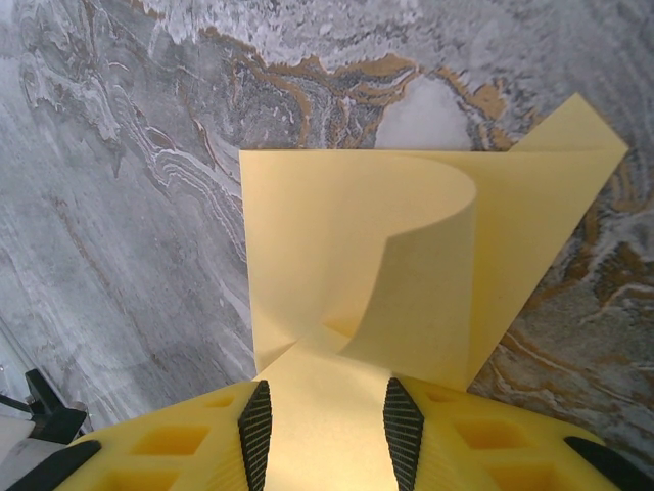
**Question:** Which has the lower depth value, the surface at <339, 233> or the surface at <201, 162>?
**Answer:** surface at <339, 233>

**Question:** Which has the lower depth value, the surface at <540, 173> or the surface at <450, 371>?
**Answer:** surface at <540, 173>

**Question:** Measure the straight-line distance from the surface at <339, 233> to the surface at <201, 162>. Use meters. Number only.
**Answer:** 0.054

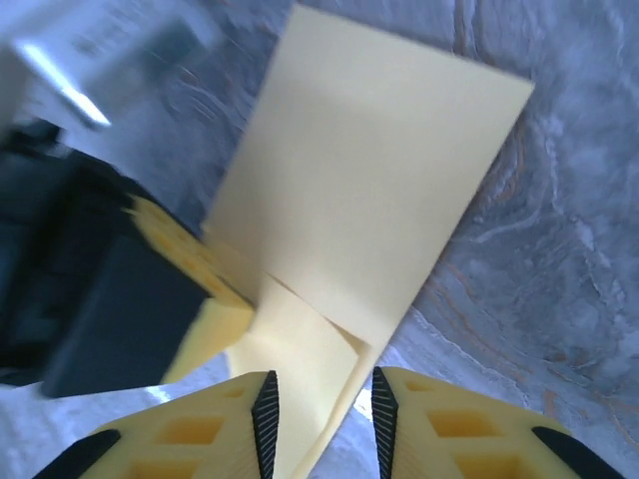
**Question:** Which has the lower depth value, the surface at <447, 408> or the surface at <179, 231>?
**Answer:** surface at <447, 408>

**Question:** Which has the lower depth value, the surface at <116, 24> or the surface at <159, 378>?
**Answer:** surface at <116, 24>

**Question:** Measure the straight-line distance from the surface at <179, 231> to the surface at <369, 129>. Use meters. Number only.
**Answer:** 0.083

